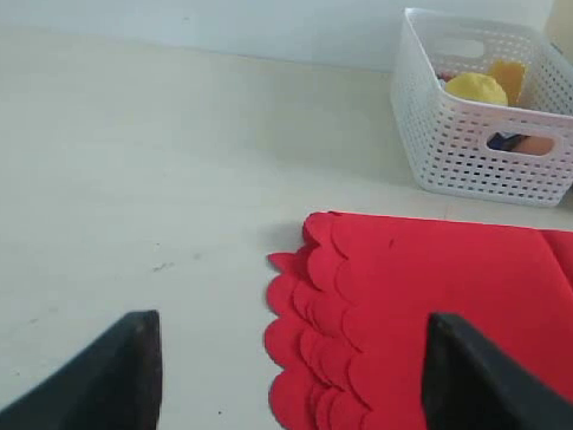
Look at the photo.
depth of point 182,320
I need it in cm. It's roughly 34.2 cm from the lens.
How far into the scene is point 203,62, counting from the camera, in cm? Its depth is about 63.0 cm.
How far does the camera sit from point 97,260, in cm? Around 37.1 cm.
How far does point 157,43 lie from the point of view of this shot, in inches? Approximately 25.3 in.
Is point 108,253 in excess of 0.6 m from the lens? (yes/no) no
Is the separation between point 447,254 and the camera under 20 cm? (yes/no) no
